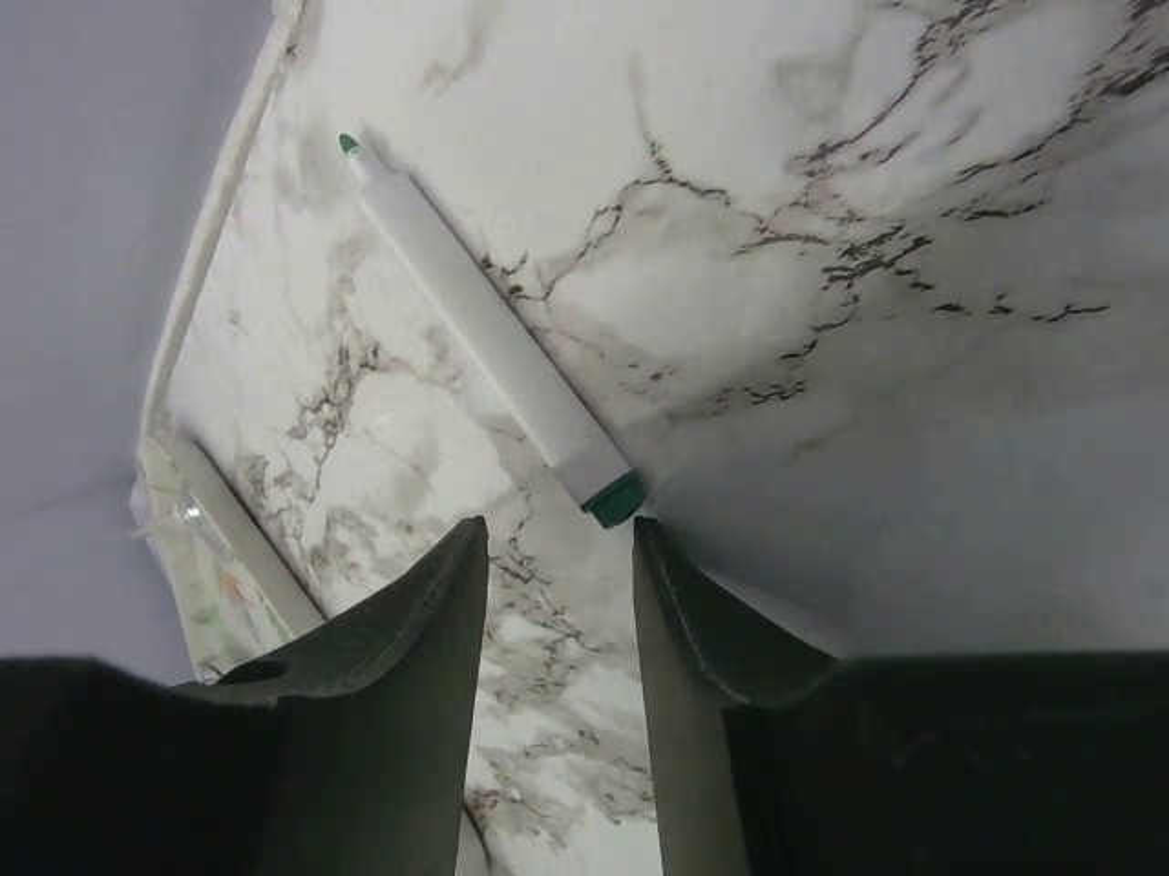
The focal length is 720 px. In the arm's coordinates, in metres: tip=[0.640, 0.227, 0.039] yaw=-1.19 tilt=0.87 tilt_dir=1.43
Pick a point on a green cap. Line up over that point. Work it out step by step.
Green cap: pixel (623, 497)
Where the gripper would land: (588, 520)
Offset right in the image: about 0.007 m
Offset up in the image: about 0.008 m
Image right, in the arm's axes = (cos(yaw), sin(yaw)) = (cos(-1.19), sin(-1.19)) = (0.372, -0.928)
Image up, in the arm's axes = (-sin(yaw), cos(yaw)) = (0.928, 0.372)
Move = offset right * image right + offset up * image up = 0.007 * (0.372, -0.928) + 0.008 * (0.928, 0.372) = (0.010, -0.004) m
Goal = tip + move = (0.640, 0.227) + (0.010, -0.004) = (0.650, 0.223) m
Length of the move = sqrt(0.010^2 + (-0.004)^2) = 0.011 m
Lined up before the move (within 0.02 m)? 0.011 < 0.02, so yes
